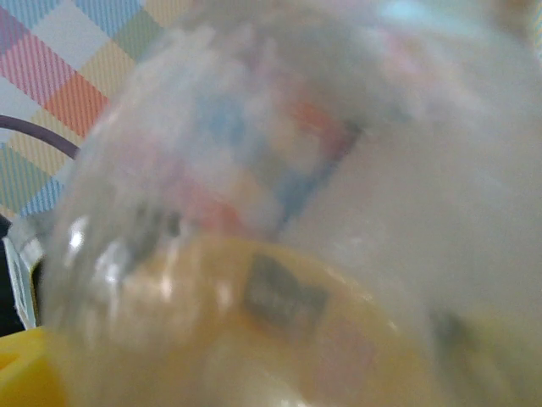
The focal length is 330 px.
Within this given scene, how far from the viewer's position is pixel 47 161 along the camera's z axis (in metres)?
0.586

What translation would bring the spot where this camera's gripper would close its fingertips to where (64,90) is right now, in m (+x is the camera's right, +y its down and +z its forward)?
(-0.358, -0.237, 0.489)

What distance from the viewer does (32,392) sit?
6.5 centimetres

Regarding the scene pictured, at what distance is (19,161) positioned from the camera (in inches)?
22.34

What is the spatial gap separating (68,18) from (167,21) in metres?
0.169

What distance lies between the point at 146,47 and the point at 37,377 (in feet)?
2.236

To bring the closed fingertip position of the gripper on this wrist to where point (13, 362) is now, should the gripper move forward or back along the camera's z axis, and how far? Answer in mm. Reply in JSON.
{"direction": "back", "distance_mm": 27}

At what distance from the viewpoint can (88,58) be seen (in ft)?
1.937

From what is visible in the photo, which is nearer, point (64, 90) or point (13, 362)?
point (13, 362)

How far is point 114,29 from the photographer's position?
1.976 feet

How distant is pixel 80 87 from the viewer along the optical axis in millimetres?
592

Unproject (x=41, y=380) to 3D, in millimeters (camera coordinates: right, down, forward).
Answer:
(-46, 36, 67)

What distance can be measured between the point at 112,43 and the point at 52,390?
2.209ft

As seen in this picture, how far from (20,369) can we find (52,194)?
0.636m

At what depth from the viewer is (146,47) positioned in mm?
630

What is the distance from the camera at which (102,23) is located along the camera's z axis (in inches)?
23.31

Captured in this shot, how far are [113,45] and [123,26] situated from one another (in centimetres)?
4.0

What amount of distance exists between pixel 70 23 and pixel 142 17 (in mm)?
123

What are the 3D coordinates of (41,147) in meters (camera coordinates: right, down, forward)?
(-0.396, -0.100, 0.579)

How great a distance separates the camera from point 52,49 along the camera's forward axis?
56.4cm

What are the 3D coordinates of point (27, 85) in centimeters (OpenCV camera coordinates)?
(-40.5, -20.2, 55.7)
